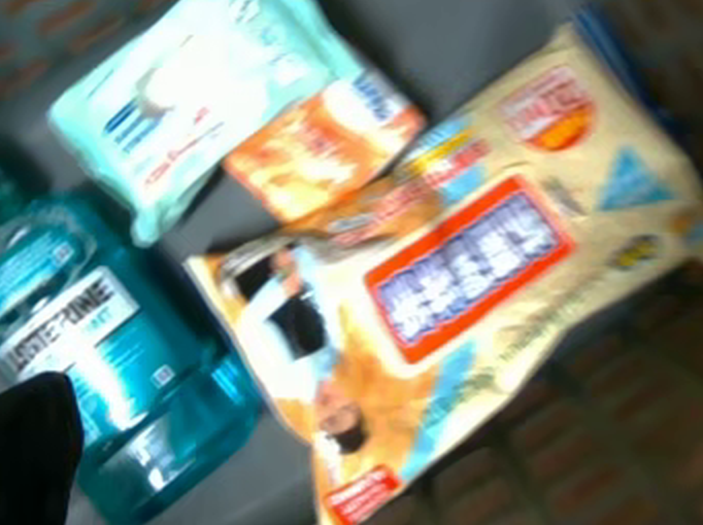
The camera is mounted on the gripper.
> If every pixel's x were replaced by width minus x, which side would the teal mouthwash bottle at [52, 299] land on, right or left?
right
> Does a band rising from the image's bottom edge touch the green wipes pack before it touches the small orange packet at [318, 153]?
no
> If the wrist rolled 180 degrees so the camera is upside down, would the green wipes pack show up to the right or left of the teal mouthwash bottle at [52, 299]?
left
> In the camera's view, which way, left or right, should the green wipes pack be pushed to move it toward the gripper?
right
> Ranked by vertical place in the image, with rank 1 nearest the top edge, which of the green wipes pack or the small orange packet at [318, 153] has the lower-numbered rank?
the green wipes pack
